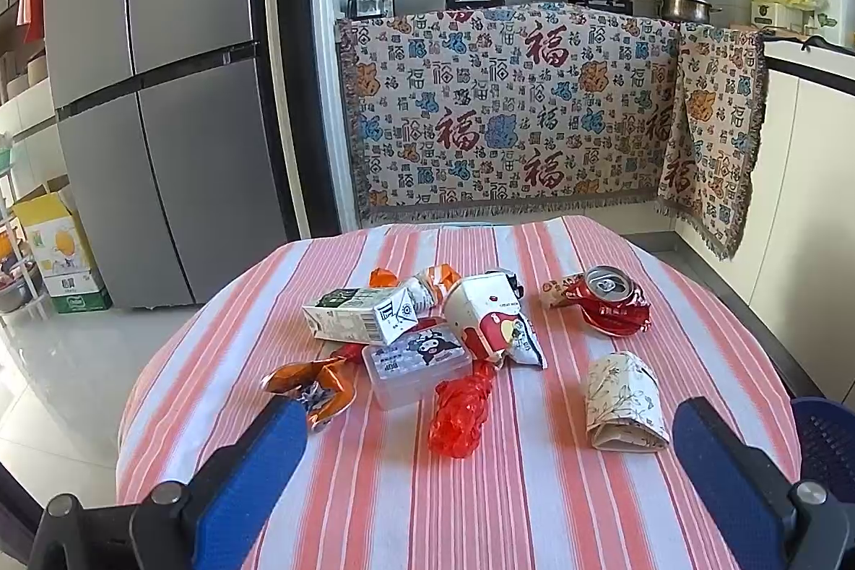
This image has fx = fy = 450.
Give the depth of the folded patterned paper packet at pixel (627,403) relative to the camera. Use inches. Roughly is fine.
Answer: 12 in
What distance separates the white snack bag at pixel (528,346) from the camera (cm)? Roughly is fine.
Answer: 41 cm
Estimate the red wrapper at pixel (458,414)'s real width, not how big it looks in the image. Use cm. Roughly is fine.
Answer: 4 cm
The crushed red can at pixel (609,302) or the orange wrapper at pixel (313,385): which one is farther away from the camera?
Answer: the crushed red can
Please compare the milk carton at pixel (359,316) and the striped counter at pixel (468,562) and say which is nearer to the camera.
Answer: the striped counter
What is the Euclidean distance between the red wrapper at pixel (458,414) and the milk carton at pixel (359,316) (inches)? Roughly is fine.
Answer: 5 in
